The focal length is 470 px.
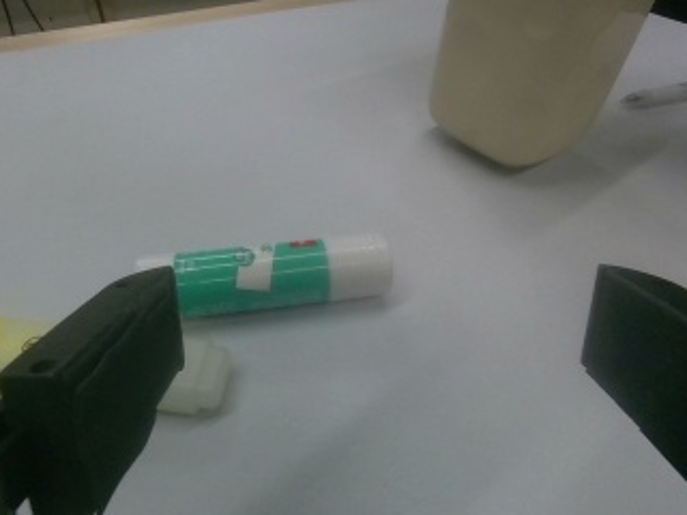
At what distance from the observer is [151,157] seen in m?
0.26

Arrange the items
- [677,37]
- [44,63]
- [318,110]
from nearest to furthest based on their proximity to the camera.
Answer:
1. [318,110]
2. [44,63]
3. [677,37]

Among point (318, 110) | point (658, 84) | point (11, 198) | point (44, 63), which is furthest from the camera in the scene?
point (658, 84)

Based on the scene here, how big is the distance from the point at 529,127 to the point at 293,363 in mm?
171

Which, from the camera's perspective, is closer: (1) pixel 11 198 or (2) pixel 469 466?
(2) pixel 469 466

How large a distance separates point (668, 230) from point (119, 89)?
1.141 feet

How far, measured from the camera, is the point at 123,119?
288mm

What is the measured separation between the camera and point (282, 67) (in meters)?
0.35

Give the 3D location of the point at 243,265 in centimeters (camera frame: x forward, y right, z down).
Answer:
(17.4, -3.7, 0.3)

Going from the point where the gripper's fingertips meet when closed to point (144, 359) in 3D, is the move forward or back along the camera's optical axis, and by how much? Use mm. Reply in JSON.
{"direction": "back", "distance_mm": 38}

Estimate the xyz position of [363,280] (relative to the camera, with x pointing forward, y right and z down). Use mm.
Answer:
(183, 8, 9)

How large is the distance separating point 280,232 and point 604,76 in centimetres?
18.5

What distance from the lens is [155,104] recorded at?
0.997ft

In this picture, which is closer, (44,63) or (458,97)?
(458,97)

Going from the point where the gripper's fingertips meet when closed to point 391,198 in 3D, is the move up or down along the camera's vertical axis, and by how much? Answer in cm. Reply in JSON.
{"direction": "up", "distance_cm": 3.9}

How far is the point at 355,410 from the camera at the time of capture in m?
0.16

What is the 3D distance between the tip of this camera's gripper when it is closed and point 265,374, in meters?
0.08

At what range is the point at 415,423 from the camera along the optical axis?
0.16 meters

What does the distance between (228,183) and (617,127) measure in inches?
10.48

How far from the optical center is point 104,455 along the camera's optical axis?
0.06 meters

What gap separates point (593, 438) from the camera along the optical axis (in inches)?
6.38

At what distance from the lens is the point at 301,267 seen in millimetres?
178

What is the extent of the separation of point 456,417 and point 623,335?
9.4 centimetres

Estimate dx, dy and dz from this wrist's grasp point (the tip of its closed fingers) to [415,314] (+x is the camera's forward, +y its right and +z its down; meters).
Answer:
(0.082, 0.022, 0.016)

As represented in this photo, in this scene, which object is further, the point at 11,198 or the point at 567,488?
the point at 11,198

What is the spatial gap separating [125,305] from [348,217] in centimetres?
16.7

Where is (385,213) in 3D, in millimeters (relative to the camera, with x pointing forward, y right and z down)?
(240, 21, -23)
